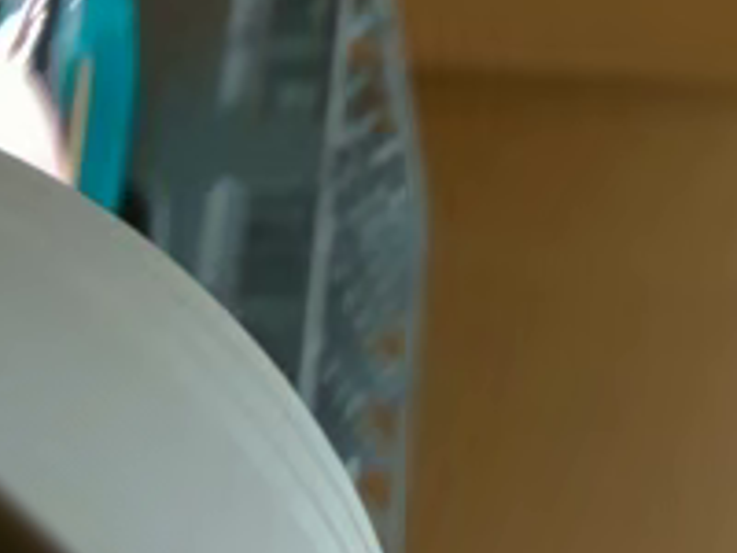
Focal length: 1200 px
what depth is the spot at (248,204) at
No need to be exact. 51 cm
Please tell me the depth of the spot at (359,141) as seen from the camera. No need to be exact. 79 cm
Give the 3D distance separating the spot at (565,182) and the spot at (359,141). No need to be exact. 38 cm
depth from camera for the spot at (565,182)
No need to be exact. 112 cm
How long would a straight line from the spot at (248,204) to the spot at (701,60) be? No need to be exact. 68 cm
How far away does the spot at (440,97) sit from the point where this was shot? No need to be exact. 116 cm
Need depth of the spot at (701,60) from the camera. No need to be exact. 107 cm
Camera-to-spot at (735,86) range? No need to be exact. 110 cm
